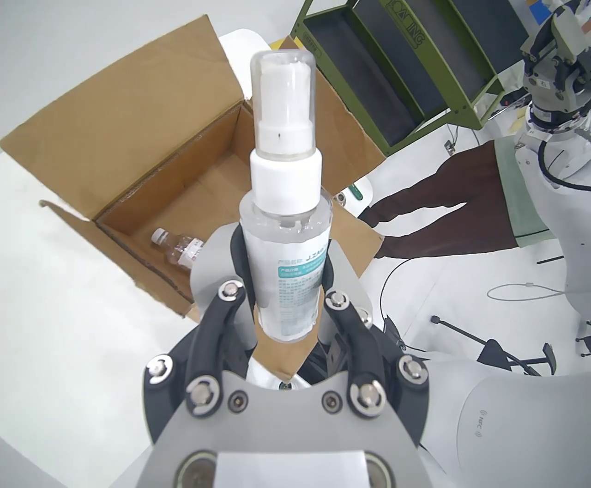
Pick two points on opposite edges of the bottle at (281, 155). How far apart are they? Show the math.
True span ≈ 14.0 cm
Opposite edges: (273, 51), (296, 340)
Span in the image = √((296 − 273)² + (340 − 51)²) = 290 px
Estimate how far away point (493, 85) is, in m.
0.771
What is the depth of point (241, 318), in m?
0.090
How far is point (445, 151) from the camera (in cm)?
189.7
